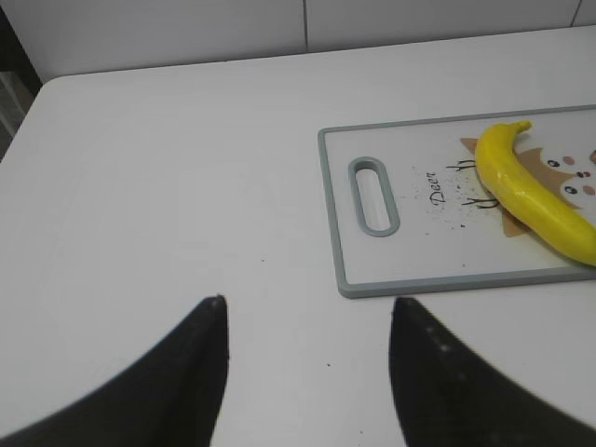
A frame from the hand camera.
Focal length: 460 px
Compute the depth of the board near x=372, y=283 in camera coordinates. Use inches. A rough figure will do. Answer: 16 in.
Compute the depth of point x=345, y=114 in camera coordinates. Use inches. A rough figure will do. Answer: 23 in.
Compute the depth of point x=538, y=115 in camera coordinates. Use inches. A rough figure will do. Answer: 21 in.
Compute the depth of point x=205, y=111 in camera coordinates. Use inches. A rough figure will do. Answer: 23 in.
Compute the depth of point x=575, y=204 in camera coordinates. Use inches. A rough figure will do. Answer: 18 in.
